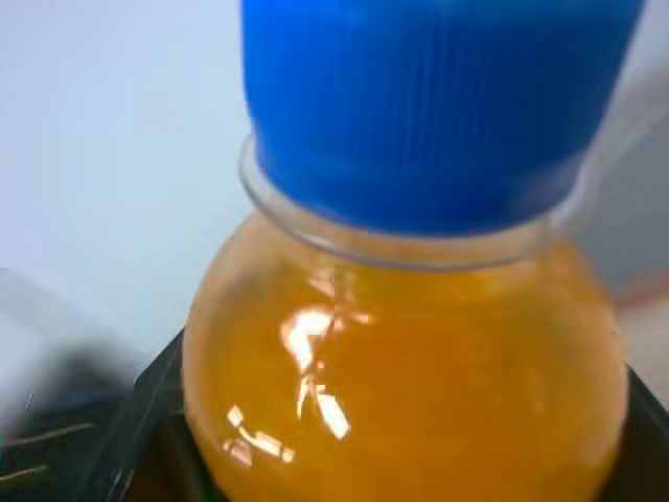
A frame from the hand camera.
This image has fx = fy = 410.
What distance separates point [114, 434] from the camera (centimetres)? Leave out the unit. 6.5
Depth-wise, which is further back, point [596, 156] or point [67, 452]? point [596, 156]
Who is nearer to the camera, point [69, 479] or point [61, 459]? point [69, 479]
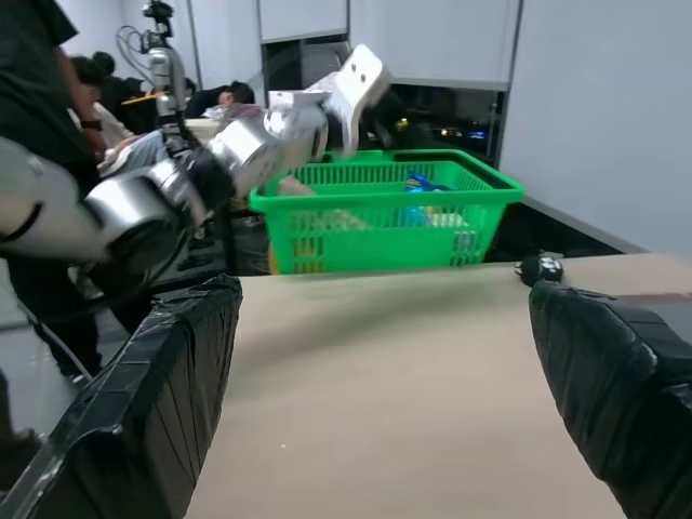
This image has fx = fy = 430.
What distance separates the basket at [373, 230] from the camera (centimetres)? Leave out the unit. 62.5
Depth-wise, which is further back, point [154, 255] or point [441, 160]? point [441, 160]
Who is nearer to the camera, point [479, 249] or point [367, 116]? point [367, 116]
